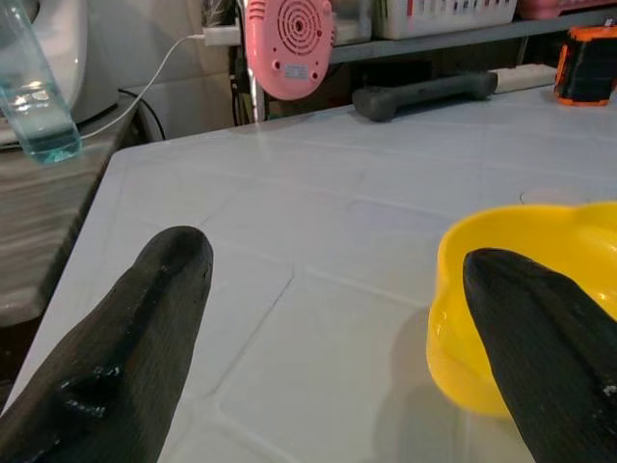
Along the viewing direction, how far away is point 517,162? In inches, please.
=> 14.5 in
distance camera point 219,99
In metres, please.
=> 0.899 m
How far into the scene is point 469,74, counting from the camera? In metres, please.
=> 0.535 m
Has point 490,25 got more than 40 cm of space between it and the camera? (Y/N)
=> Y
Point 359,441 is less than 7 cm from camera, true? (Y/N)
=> N
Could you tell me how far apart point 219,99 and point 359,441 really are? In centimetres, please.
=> 86.7 cm
